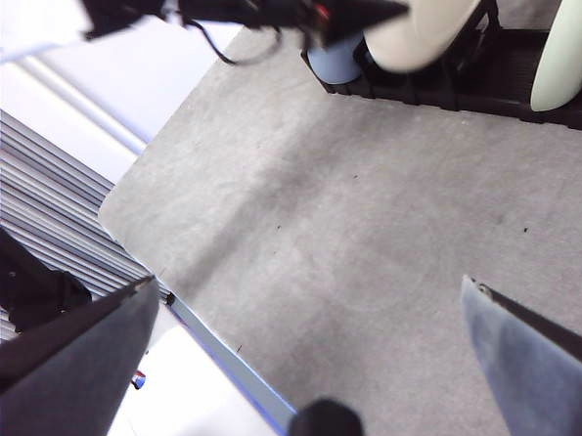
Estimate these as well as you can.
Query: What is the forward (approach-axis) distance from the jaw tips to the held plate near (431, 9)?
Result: Moving straight along its axis, the tool tip reaches the level of the held plate near (431, 9) after 31.8cm.
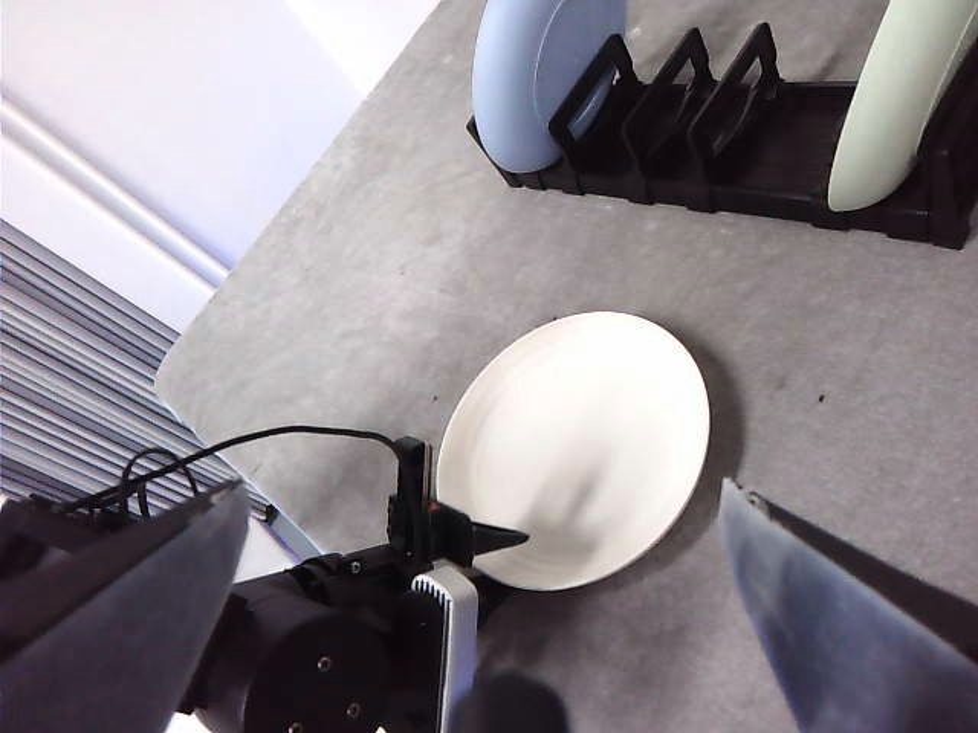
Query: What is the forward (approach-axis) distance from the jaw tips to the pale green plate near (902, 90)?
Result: Moving straight along its axis, the tool tip reaches the level of the pale green plate near (902, 90) after 21.9cm.
